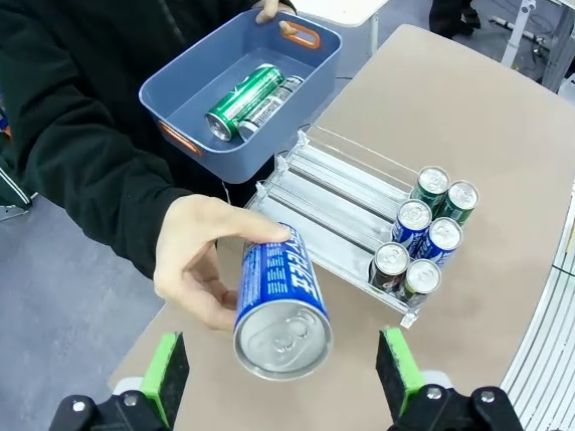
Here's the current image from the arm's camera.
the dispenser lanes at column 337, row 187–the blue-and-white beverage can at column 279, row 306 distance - 54 centimeters
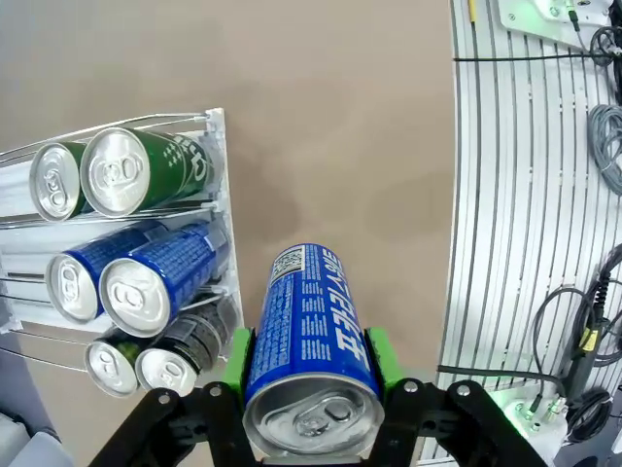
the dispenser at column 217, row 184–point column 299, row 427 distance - 25 centimeters
